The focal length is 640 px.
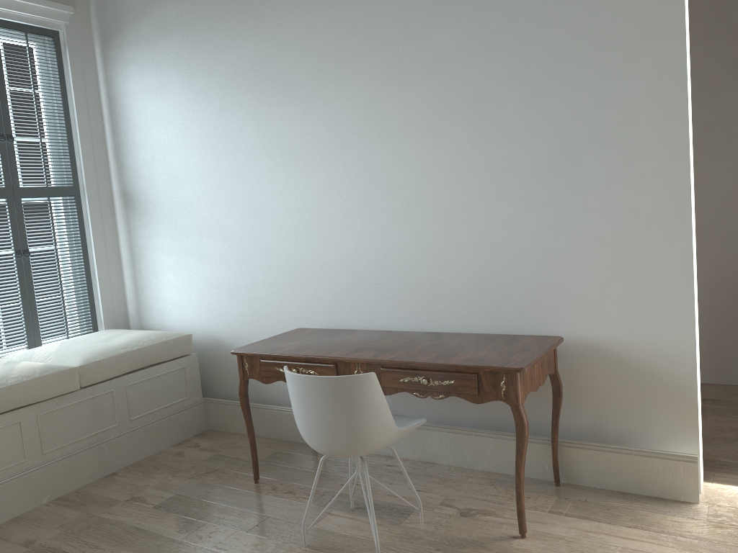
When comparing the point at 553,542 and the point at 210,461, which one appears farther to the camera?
the point at 210,461

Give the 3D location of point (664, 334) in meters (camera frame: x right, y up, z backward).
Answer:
(1.21, -0.24, -2.61)

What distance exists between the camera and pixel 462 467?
307 centimetres

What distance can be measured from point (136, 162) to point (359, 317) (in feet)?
6.20

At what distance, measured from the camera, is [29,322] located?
149 inches

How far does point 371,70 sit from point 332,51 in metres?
0.26

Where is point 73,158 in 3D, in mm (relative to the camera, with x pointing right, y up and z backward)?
(-1873, 752, -4056)

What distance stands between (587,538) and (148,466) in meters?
2.28

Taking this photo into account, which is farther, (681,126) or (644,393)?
(644,393)

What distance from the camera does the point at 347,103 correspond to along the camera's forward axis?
324cm

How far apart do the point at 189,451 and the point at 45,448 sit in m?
0.78

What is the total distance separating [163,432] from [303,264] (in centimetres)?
128

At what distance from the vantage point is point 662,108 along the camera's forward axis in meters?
2.50

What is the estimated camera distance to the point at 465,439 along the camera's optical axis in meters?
3.04

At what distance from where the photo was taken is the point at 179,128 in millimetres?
3883

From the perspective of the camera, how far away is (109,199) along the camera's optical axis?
4.29 meters

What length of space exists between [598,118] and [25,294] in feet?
10.7

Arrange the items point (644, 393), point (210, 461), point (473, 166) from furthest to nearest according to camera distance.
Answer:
point (210, 461)
point (473, 166)
point (644, 393)

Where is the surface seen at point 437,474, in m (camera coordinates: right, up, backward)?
(0.32, -0.94, -3.02)

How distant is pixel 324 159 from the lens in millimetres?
3362

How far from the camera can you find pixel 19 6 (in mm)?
3790

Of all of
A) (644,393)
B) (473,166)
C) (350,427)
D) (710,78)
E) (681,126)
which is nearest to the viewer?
(350,427)

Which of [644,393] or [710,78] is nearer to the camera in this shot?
[644,393]
